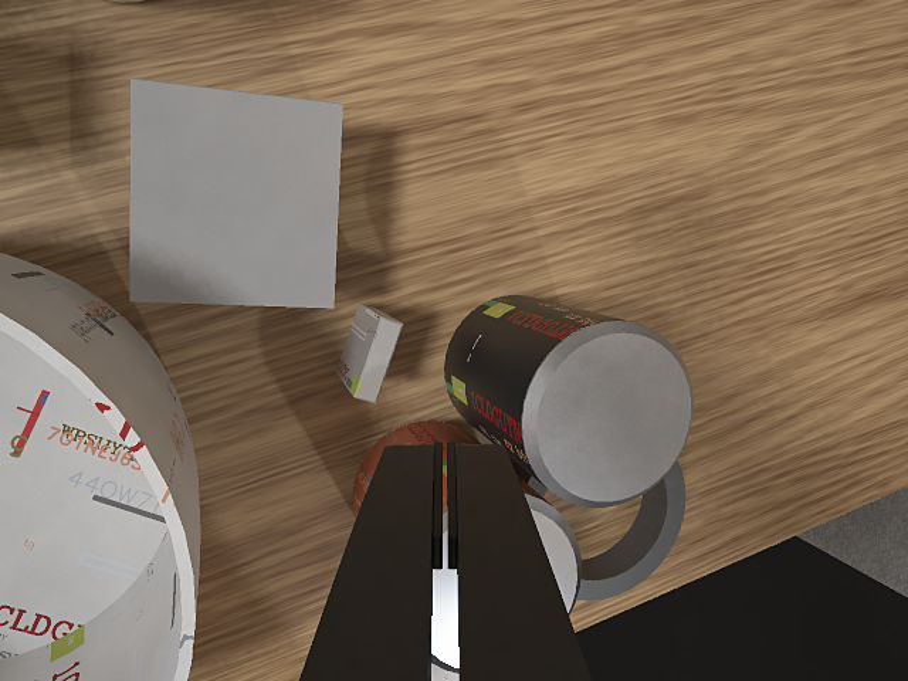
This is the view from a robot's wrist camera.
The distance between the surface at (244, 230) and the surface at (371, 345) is 68 mm.
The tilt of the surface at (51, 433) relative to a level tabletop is 0 deg.
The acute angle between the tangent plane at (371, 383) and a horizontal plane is 0 deg.
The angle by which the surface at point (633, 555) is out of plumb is 1 deg.
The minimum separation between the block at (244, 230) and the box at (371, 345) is 21 mm.
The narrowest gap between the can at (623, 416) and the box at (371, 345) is 39 mm.
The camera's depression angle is 70 deg.
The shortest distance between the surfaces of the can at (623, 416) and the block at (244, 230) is 69 mm.
